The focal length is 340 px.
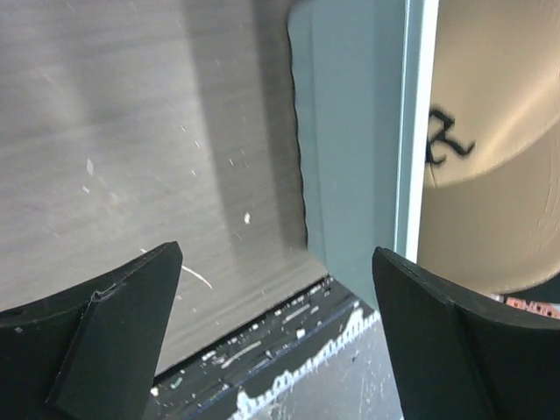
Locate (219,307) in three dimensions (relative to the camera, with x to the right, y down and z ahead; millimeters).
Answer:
(-59, 95, 334)

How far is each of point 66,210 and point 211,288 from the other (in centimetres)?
14.2

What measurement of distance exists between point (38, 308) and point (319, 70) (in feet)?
0.773

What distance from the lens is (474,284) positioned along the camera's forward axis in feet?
0.781

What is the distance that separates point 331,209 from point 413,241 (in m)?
0.091

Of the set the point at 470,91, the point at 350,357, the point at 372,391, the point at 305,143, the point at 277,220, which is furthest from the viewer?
the point at 372,391

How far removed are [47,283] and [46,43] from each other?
0.509 ft

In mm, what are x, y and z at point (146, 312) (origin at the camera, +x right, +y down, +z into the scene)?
(-44, 34, 112)

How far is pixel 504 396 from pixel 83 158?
247 mm

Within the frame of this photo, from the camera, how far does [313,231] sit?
35.2cm

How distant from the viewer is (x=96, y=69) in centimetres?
21.5

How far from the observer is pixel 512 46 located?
18.4 centimetres

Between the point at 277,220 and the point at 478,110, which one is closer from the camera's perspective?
the point at 478,110

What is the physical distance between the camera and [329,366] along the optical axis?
1.578 feet

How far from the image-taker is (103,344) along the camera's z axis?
0.085 meters

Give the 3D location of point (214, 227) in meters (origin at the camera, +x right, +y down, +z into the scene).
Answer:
(-0.058, 0.015, 0.303)

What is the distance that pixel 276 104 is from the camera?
0.988 ft

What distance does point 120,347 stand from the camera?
0.094 m

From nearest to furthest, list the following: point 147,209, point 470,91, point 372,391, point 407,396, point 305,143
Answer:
point 407,396
point 470,91
point 147,209
point 305,143
point 372,391

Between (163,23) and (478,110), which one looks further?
(163,23)

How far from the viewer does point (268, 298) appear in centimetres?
37.1

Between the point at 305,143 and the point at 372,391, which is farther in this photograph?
the point at 372,391

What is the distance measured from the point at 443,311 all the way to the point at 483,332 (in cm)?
1.6
